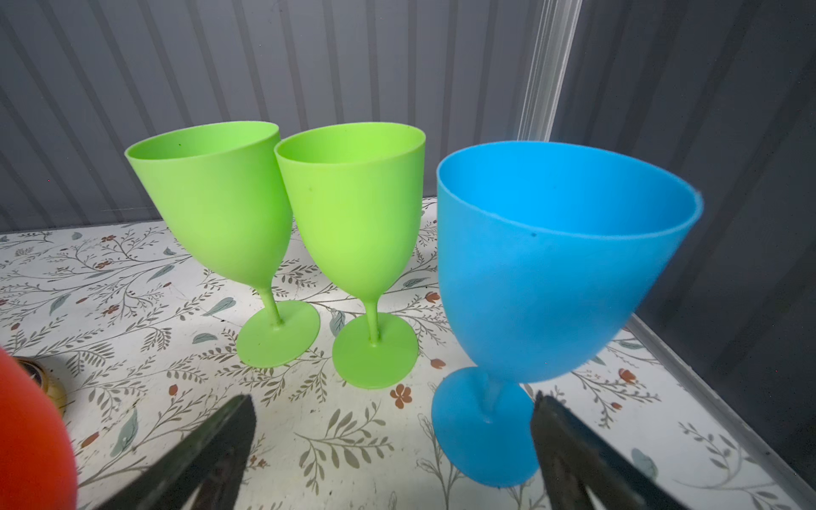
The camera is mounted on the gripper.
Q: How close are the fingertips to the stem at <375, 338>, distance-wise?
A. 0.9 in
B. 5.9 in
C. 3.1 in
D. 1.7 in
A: B
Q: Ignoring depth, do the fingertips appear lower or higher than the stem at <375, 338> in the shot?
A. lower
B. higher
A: A
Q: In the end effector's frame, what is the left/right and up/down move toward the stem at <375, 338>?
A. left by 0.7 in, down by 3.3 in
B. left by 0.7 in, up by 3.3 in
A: A
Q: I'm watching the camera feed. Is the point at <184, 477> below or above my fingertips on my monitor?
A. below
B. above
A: A
